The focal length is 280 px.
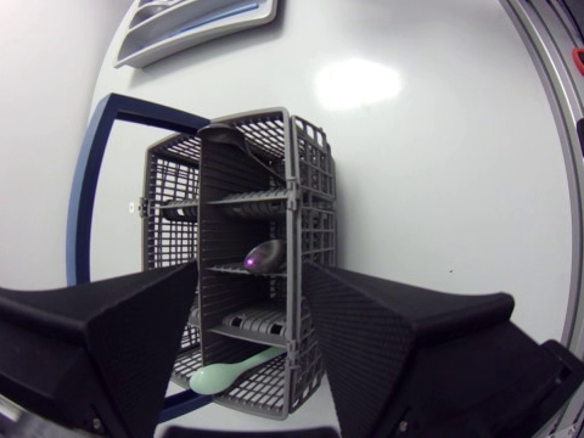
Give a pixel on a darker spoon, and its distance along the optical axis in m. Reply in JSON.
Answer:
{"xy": [225, 132], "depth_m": 0.190}

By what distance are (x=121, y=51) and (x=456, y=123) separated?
1.921 ft

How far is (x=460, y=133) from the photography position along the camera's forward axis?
0.736ft

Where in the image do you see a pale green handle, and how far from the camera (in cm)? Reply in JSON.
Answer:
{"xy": [225, 372], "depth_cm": 18.8}

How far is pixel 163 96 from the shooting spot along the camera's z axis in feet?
1.316

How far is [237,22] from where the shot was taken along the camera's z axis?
0.970ft

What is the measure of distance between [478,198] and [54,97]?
85.2cm

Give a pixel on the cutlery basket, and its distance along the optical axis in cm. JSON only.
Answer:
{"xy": [264, 231], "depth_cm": 26.9}

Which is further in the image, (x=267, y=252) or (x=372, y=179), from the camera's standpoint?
(x=372, y=179)

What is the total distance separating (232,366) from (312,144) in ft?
0.606

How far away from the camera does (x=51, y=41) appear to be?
404 mm

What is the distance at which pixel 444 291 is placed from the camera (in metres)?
0.226

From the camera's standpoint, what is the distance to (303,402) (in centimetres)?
18.1

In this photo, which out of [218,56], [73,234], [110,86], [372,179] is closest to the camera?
[73,234]

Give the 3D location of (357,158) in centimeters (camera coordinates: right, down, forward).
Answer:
(6.7, -5.9, 26.8)

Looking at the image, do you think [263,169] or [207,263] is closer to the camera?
[207,263]

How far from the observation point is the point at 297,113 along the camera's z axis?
0.297 metres

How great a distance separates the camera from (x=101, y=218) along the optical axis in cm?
46.5

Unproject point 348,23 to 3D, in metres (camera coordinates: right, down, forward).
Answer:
(0.079, -0.234, 0.271)

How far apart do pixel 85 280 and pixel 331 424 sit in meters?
0.301
